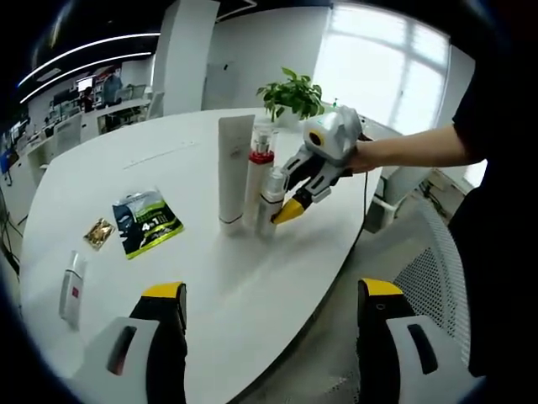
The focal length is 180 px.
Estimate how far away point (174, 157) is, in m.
0.471
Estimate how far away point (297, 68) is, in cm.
207.4
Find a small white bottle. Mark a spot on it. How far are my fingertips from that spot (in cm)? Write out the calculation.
Where the fingertips would meet: pixel (269, 270), depth ≈ 12.4 cm
Small white bottle: pixel (273, 191), depth ≈ 24.0 cm
Forward = object depth - fingertip depth = 24.0 - 12.4 = 11.6 cm
Right of the fingertips ≈ 0.4 cm
Down from the fingertips ≈ -6.5 cm
Distance = sqrt(forward^2 + right^2 + down^2) = sqrt(11.6^2 + 0.4^2 + (-6.5)^2) = 13.3 cm
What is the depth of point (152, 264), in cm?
21.1
